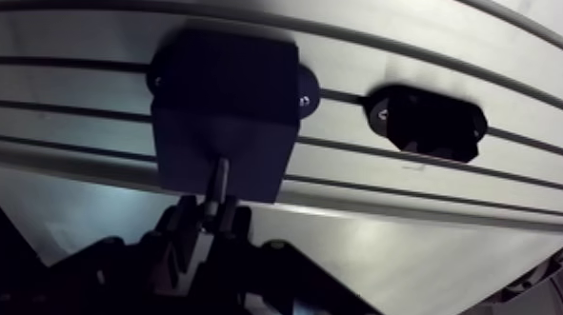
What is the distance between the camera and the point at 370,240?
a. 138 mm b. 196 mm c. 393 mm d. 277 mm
c
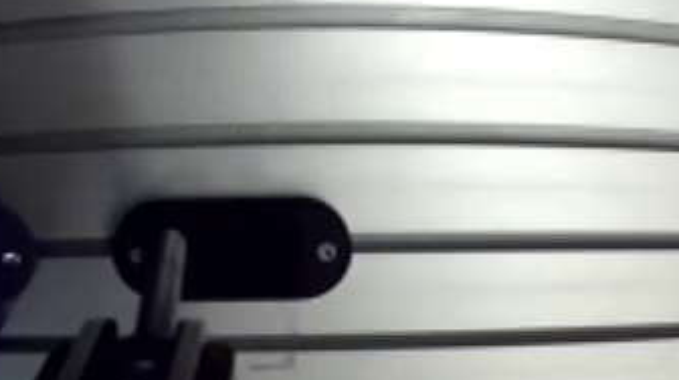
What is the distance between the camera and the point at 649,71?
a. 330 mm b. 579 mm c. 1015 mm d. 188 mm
a
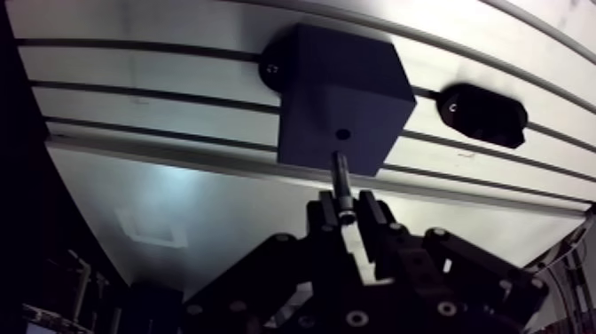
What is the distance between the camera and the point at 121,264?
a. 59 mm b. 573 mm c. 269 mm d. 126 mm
b
